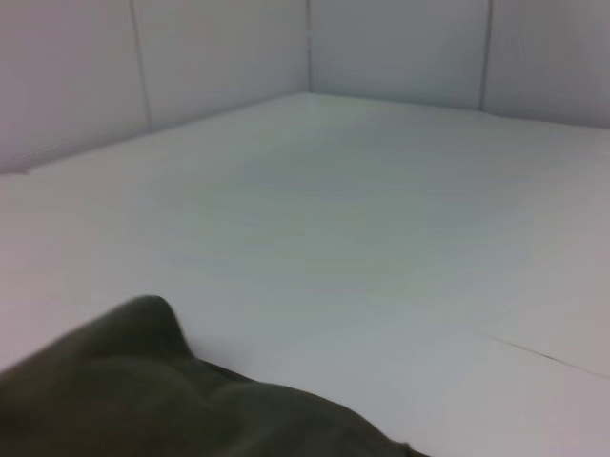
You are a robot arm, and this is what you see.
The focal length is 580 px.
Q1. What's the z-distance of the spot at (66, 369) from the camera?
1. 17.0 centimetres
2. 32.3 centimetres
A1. 2. 32.3 centimetres

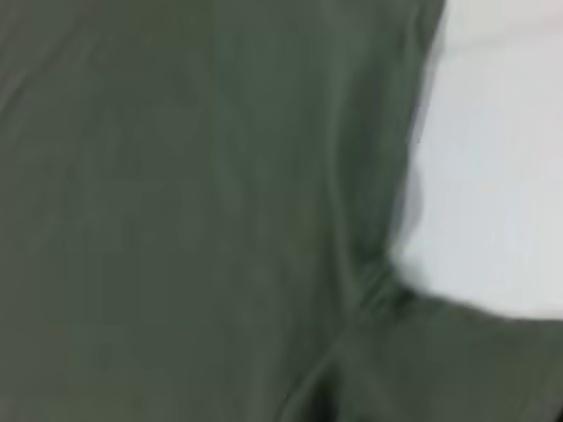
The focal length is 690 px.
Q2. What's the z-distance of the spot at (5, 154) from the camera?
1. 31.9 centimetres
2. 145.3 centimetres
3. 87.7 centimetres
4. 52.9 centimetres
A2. 4. 52.9 centimetres

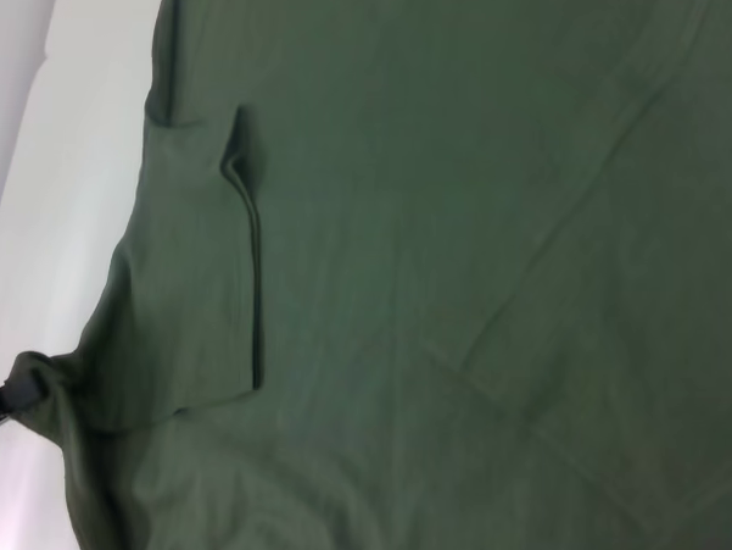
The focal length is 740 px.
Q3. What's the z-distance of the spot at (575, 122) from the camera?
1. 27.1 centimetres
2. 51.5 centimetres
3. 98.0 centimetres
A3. 1. 27.1 centimetres

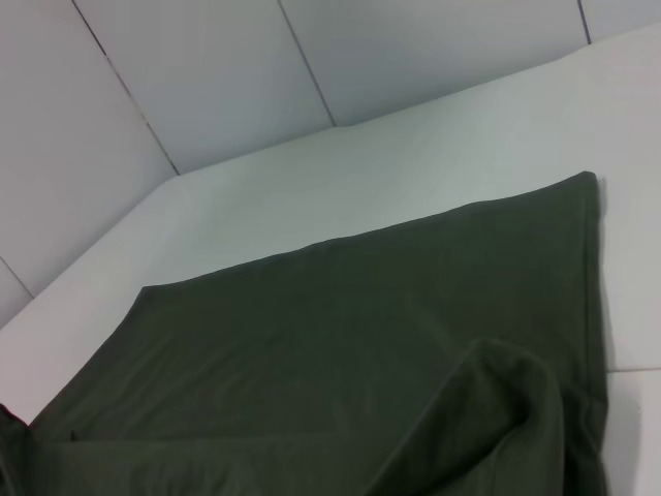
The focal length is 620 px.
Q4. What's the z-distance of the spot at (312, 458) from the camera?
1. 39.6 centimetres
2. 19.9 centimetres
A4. 1. 39.6 centimetres

